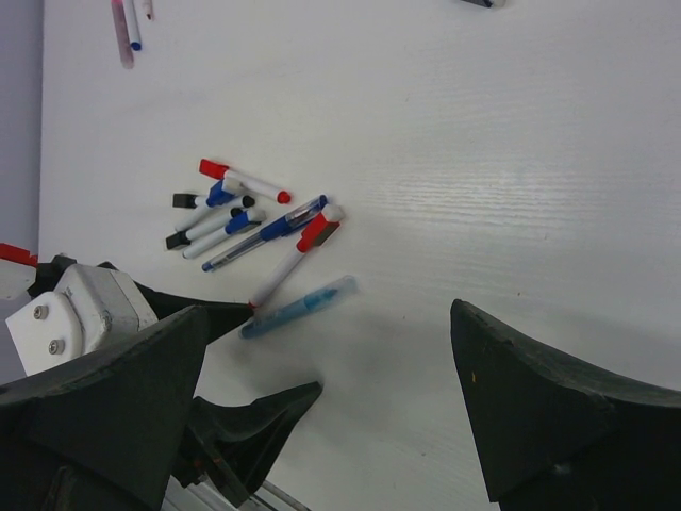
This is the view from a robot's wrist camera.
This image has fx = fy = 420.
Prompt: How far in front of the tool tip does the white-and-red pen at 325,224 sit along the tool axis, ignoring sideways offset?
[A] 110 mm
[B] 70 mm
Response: A

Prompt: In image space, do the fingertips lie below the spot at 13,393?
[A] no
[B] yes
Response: A

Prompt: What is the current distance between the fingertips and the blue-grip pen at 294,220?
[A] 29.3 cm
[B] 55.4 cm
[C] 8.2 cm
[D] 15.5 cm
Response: D

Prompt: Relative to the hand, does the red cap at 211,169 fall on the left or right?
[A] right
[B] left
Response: B

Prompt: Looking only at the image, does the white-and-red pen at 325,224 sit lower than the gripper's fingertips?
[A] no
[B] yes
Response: A

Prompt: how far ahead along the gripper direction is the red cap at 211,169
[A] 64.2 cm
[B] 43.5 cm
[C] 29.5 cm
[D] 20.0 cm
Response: D

